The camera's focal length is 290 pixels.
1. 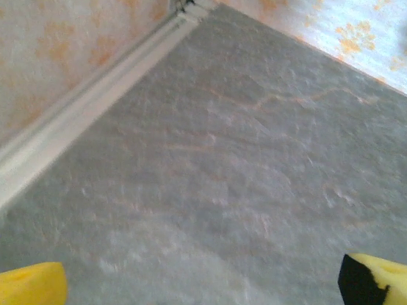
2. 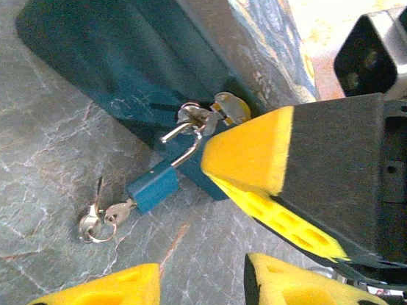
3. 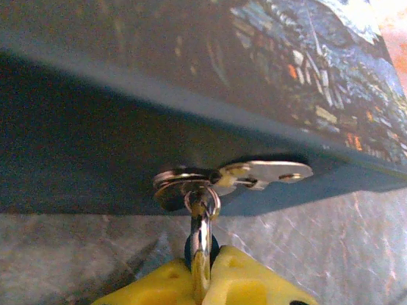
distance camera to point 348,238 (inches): 8
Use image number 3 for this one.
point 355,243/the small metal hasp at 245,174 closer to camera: small metal hasp at 245,174
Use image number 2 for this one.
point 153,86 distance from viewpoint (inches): 5
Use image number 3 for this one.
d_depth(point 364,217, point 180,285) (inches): 6
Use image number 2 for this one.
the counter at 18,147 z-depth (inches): 5
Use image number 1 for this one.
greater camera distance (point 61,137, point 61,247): point 61,137
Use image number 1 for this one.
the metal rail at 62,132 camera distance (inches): 13
